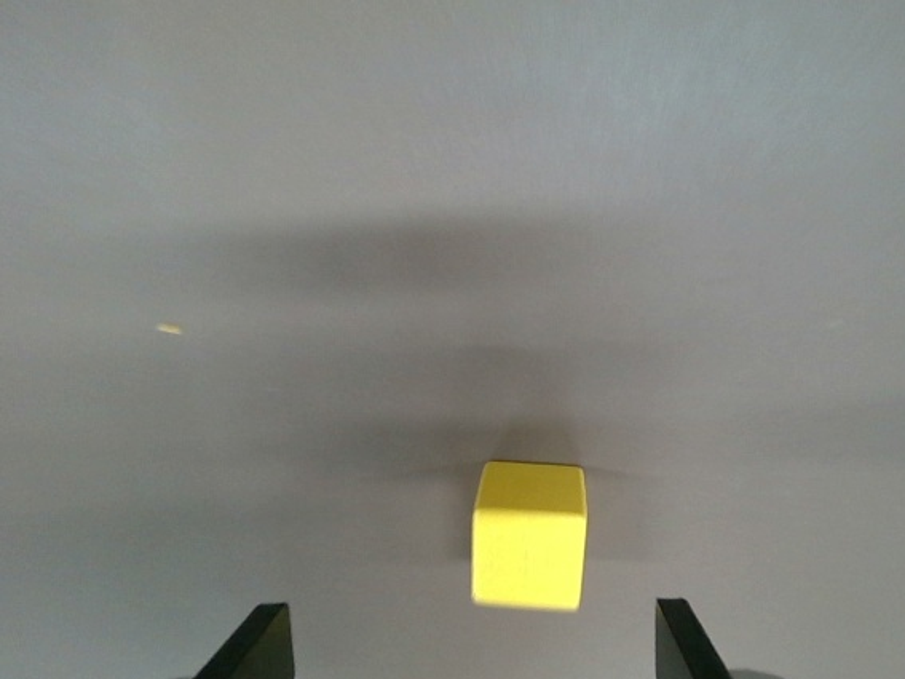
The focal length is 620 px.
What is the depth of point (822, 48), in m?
0.240
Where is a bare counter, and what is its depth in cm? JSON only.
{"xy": [800, 240], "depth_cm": 26.4}
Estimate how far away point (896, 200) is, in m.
0.256
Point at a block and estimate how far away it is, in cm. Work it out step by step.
Position in the image: (529, 536)
Endpoints: (524, 607), (533, 462)
Apparent size = √((533 - 524)² + (607 - 462)²) = 145 px
Actual size ≈ 6.7 cm
Depth = focal length × actual size / apparent size = 620 × 6.7 / 145 = 28.6 cm
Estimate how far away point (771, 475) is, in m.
0.301
